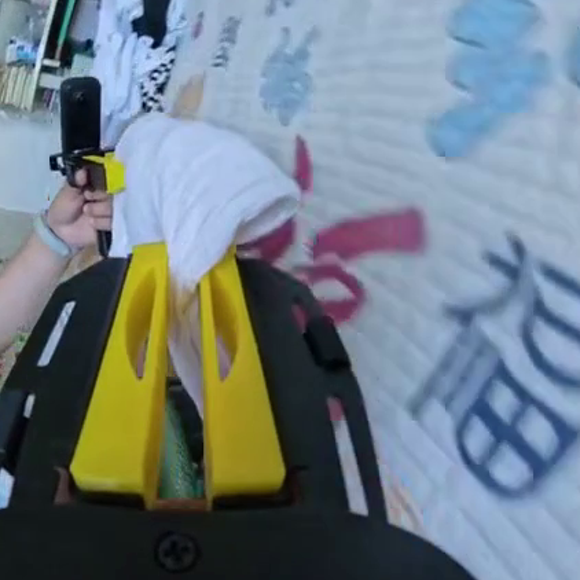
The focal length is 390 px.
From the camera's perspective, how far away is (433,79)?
6.60 inches

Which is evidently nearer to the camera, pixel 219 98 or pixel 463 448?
pixel 463 448

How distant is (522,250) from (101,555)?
0.154 meters

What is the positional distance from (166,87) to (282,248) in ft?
1.648

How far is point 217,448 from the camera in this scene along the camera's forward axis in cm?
6.6

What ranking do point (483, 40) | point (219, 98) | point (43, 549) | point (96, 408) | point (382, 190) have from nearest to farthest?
point (43, 549) → point (96, 408) → point (483, 40) → point (382, 190) → point (219, 98)

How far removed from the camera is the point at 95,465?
0.057 meters

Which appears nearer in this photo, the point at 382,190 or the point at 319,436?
the point at 319,436

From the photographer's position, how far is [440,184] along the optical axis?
6.57 inches

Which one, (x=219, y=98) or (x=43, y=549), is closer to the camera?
(x=43, y=549)

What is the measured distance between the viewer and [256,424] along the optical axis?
71mm

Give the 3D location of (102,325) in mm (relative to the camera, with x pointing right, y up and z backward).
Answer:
(-42, -9, -81)

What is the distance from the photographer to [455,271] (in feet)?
0.523

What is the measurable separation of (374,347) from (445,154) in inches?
3.69

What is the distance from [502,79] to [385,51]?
77 mm

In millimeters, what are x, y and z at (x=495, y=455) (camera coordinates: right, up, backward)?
(80, -61, -134)

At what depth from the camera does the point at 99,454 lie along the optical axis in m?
0.059

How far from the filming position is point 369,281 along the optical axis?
198 mm

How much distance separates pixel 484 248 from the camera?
0.149 meters

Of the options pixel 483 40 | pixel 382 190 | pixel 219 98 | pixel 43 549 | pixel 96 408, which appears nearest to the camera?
pixel 43 549

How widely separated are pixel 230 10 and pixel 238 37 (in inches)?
2.87

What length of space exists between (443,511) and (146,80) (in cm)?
68.7

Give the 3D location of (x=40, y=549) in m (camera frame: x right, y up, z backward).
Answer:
(-0.031, -0.038, -0.039)
